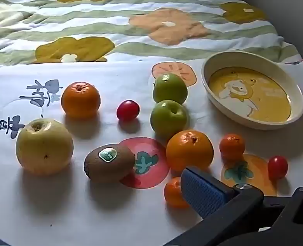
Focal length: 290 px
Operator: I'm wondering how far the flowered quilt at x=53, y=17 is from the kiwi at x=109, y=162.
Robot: 35.7 inches
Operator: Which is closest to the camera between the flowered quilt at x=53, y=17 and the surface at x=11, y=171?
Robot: the surface at x=11, y=171
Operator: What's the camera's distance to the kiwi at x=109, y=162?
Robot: 13.2 inches
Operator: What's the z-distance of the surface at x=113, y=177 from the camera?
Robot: 13.3 inches
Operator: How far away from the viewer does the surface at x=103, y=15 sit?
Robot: 41.6 inches
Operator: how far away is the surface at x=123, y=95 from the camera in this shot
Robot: 18.7 inches
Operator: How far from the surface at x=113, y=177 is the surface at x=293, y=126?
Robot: 12.9 inches
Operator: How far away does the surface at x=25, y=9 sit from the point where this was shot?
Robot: 41.7 inches
